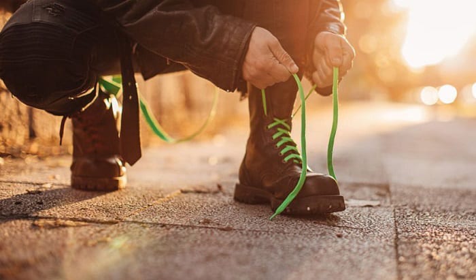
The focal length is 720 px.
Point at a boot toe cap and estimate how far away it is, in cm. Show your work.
Position in the image: (319, 186)
Edges: (302, 187), (338, 185)
Size in pixels = sqrt((338 - 302)**2 + (187 - 185)**2) = 36 px
Real size ~ 8.8 cm
Distance = focal length * real size / size in pixels = 720 * 8.8 / 36 = 176.0 cm
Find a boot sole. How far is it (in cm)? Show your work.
Position in the image: (295, 205)
Edges: (234, 195), (344, 208)
Size in pixels = sqrt((344 - 234)**2 + (208 - 195)**2) = 111 px
Real size ~ 27.6 cm
Distance = focal length * real size / size in pixels = 720 * 27.6 / 111 = 179.0 cm
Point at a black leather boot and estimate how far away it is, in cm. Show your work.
Position in the image: (281, 159)
Edges: (251, 86), (300, 214)
Size in pixels = sqrt((300 - 251)**2 + (214 - 86)**2) = 137 px
Real size ~ 36.9 cm
Distance = focal length * real size / size in pixels = 720 * 36.9 / 137 = 193.9 cm
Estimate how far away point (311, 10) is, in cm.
194.0
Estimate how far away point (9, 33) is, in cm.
181.9
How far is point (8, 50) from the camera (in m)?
1.813
